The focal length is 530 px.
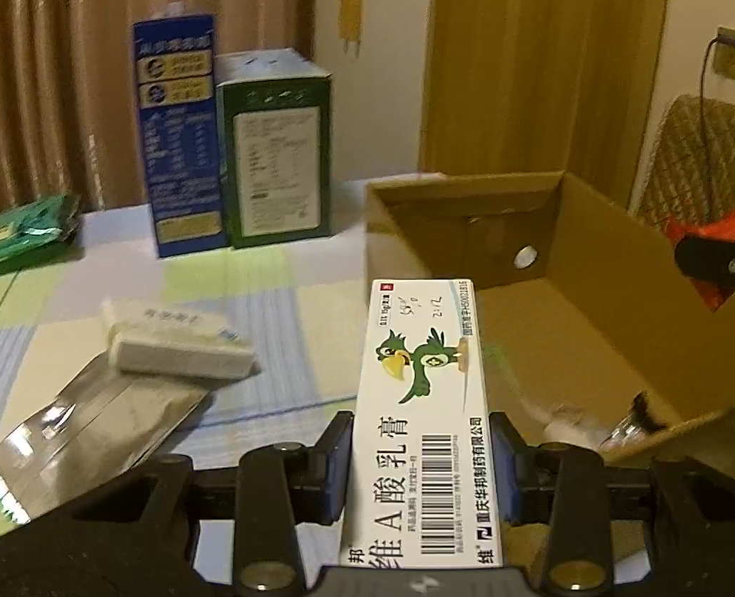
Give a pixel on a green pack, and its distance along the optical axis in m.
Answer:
(2, 239), 0.537 m

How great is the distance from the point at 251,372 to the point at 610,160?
0.832 meters

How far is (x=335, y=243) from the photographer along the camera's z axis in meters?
0.626

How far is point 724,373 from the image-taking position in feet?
1.060

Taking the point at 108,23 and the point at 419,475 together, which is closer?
the point at 419,475

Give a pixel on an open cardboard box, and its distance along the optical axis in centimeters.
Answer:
(599,332), 48.0 centimeters

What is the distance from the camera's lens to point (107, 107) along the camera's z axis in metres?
1.262

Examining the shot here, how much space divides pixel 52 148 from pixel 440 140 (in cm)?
108.9

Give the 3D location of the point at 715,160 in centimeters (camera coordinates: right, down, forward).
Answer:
(56.9, -23.2, 71.4)

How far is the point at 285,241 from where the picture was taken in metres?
0.622

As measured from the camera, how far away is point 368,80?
3.241 ft

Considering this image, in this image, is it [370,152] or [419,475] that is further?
[370,152]

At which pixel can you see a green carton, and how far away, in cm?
(276, 147), 55.8 cm

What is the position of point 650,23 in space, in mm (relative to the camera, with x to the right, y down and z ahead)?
(513, -518, 785)

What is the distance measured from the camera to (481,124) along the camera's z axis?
0.808m

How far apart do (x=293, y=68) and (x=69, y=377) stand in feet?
1.332

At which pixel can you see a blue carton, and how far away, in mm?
[176, 140], 526 mm

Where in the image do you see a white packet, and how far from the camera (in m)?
(180,339), 0.387 m

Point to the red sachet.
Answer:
[713,232]

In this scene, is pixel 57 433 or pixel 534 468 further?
pixel 57 433

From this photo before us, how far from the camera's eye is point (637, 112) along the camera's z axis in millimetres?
889

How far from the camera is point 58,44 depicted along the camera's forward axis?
3.670 ft
